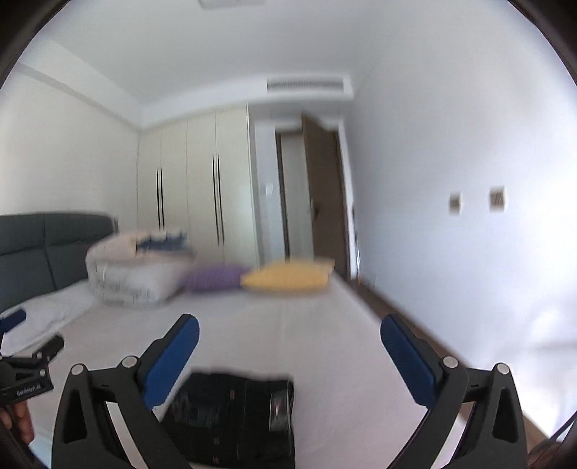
distance the white bed sheet at (355, 414) and the purple cushion at (217, 277)
I need it in millimetres. A rough figure will do. Leave out the unit. -> 1001
How much length does the yellow pillow have (millimetres)? A rough figure will do. Leave out the unit. -> 420
Which of the two, the yellow pillow or the white bed sheet at (355, 414), is further from the camera? -> yellow pillow
